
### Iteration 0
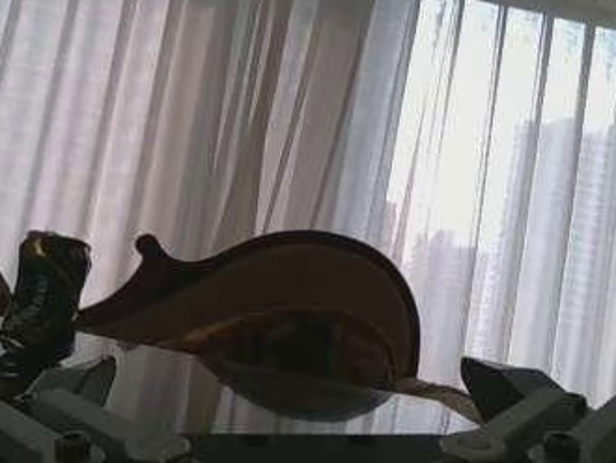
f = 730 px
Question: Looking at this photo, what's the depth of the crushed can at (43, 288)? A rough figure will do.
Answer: approx. 0.6m

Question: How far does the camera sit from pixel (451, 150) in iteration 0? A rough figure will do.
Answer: approx. 2.8m

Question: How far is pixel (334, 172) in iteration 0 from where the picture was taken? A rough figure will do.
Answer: approx. 2.7m


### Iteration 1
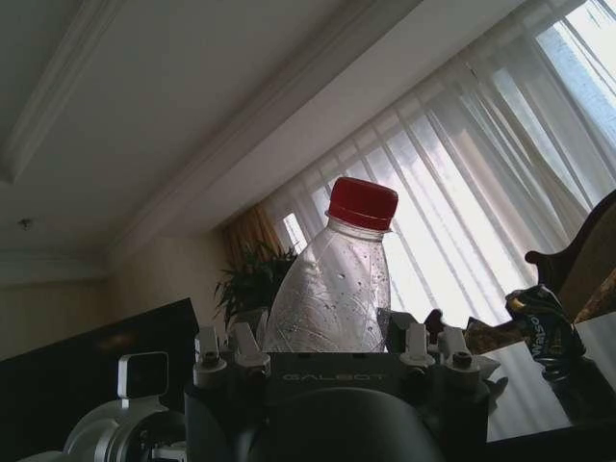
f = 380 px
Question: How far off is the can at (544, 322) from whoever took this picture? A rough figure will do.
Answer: approx. 0.5m

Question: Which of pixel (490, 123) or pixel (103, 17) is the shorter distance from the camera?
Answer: pixel (103, 17)

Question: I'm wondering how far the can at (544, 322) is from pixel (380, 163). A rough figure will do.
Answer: approx. 2.5m


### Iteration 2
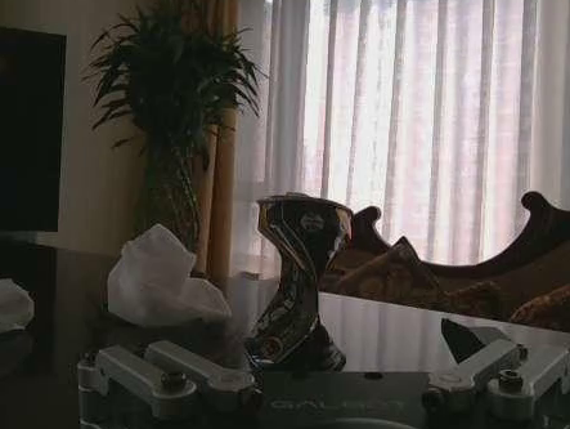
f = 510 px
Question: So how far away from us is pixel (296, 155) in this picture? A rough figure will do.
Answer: approx. 2.7m

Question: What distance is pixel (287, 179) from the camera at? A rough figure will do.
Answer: approx. 2.7m

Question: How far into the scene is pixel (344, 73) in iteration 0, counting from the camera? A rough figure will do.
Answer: approx. 2.8m

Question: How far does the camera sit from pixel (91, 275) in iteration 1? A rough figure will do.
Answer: approx. 3.3m

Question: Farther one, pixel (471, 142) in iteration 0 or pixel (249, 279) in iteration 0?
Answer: pixel (471, 142) in iteration 0

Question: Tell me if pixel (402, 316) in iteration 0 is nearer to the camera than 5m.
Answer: yes

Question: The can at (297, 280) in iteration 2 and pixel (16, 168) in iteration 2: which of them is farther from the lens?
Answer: pixel (16, 168) in iteration 2

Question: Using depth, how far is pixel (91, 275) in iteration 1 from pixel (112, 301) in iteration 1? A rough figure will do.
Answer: approx. 0.3m

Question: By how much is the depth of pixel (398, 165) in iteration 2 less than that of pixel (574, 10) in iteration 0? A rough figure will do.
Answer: 0.5m

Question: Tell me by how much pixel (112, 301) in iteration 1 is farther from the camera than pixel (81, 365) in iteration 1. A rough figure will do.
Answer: approx. 1.0m

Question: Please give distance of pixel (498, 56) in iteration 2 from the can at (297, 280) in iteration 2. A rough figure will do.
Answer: approx. 2.2m

